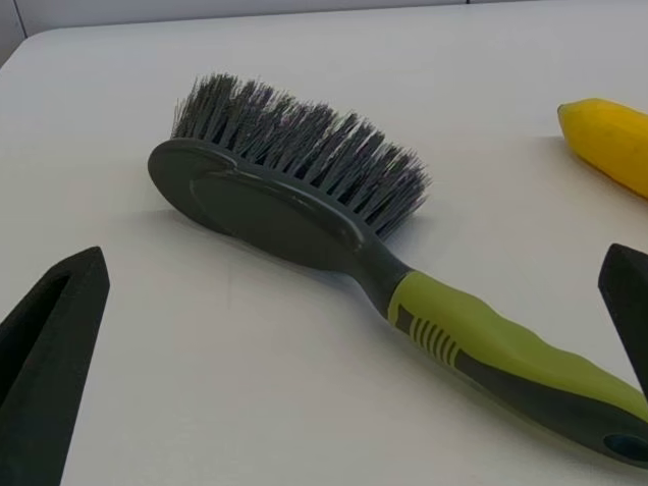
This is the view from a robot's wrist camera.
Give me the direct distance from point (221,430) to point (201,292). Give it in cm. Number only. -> 8.1
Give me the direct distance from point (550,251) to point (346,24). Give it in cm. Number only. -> 33.5
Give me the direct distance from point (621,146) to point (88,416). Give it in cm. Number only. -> 29.0
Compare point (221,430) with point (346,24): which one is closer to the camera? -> point (221,430)
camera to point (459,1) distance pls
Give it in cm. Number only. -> 60.8
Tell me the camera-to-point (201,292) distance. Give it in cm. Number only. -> 30.4
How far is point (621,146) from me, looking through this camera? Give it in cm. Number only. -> 34.8
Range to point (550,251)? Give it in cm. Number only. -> 31.8
